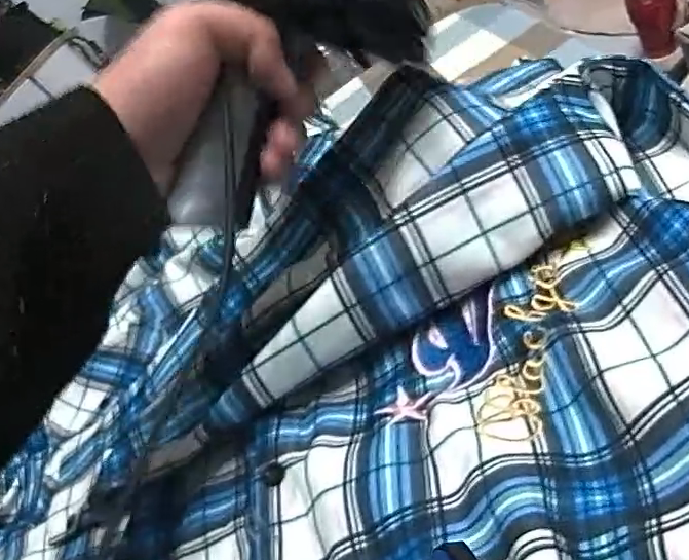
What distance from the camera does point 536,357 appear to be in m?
0.242

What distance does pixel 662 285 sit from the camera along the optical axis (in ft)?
0.726

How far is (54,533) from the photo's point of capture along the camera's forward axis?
0.393 meters

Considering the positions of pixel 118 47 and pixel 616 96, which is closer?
pixel 616 96

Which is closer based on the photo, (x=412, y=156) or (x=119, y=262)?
(x=119, y=262)

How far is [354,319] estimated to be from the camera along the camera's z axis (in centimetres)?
27.6

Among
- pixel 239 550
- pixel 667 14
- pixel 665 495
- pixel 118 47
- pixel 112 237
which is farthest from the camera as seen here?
pixel 118 47

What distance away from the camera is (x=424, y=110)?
277 mm

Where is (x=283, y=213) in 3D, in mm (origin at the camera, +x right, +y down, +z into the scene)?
(-26, -30, 284)

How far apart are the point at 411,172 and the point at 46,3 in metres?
1.888

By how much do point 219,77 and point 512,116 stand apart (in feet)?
0.414

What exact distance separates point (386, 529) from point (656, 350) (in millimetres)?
115

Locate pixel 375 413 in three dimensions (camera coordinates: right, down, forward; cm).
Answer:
(1.4, 5.7, 27.1)

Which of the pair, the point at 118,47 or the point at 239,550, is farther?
the point at 118,47

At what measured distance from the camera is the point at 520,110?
267 mm

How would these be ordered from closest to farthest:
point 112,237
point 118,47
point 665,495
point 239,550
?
point 665,495
point 112,237
point 239,550
point 118,47

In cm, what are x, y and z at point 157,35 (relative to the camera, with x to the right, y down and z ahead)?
(-6.3, -9.1, 21.5)

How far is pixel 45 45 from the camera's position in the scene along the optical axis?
4.876ft

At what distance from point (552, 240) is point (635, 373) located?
0.269 feet

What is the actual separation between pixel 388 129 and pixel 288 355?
11.1 centimetres

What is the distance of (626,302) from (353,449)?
126mm

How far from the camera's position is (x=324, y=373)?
0.303 metres

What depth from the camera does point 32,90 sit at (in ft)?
4.814
